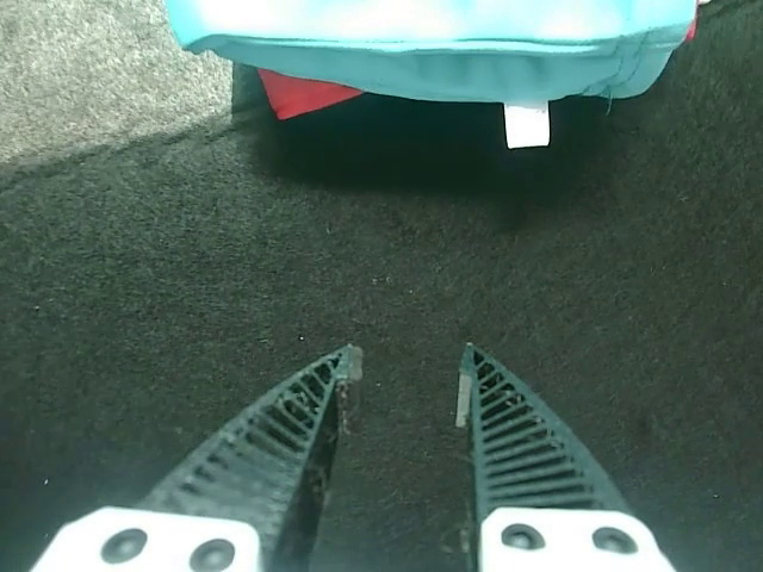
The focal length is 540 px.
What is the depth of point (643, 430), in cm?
23.7
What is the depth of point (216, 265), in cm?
22.0
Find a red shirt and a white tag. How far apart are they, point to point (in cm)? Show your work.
Red shirt: pixel (299, 89), depth ≈ 17.8 cm
White tag: pixel (526, 122), depth ≈ 18.1 cm
Offset across the image ≈ 7.6 cm
Depth offset = 18.1 - 17.8 = 0.3 cm
Distance = √(offset across the image² + depth offset²) = √(7.6² + 0.3²) = 7.6 cm
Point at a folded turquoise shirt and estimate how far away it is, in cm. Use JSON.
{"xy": [429, 30], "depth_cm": 15.7}
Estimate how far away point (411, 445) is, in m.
0.229
